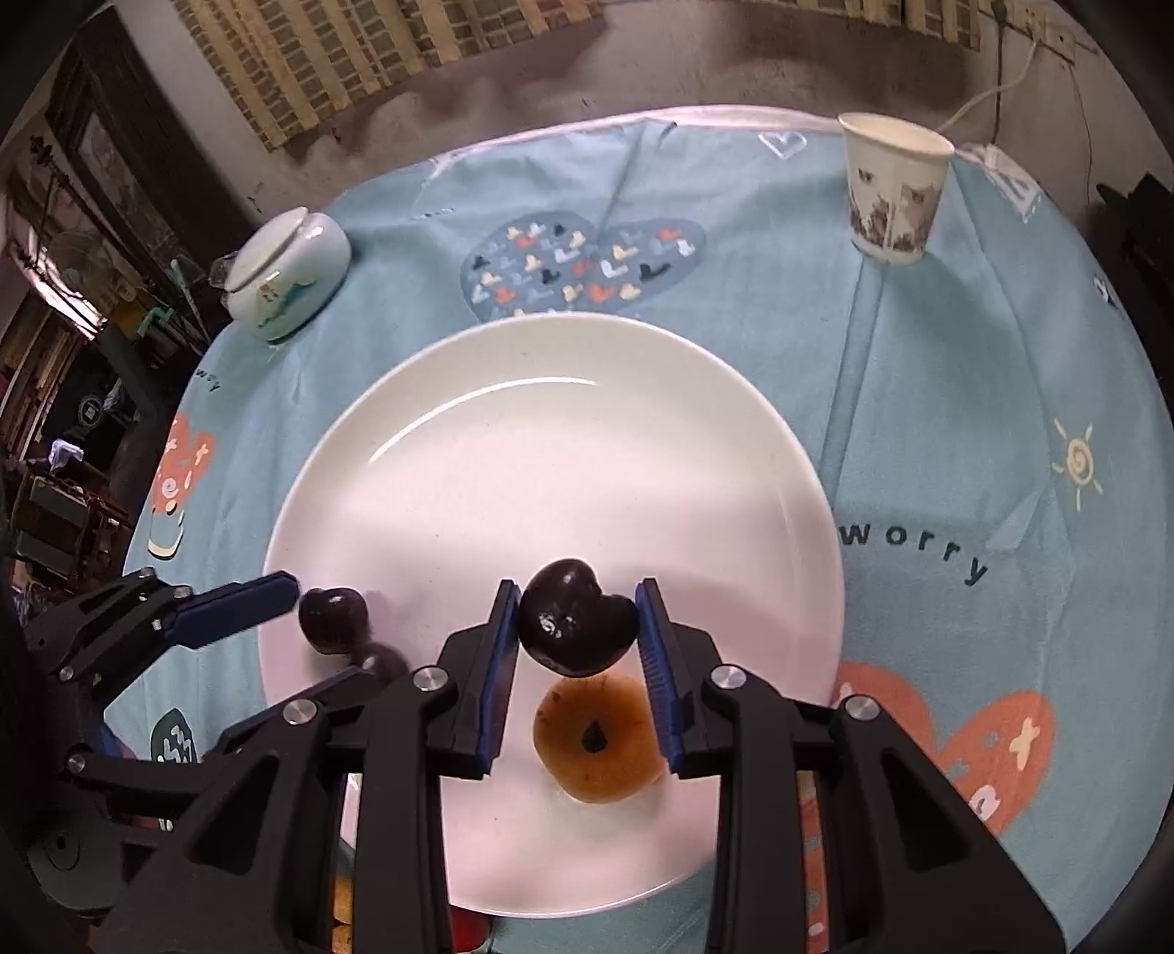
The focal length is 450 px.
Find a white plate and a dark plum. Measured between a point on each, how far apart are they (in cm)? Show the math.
White plate: pixel (513, 440), depth ~ 20.9 cm
Dark plum: pixel (576, 627), depth ~ 10.9 cm
Gap in the image plane ~ 6.3 cm
Depth gap = 20.9 - 10.9 = 10.0 cm
Total distance = sqrt(gap in the image plane**2 + depth gap**2) = sqrt(6.3**2 + 10.0**2) = 11.8 cm
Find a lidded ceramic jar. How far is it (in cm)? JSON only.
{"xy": [287, 275], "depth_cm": 29.6}
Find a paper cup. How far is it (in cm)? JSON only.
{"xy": [891, 194], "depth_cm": 16.4}
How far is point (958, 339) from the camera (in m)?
0.168
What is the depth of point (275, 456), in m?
0.269
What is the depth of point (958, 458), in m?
0.148
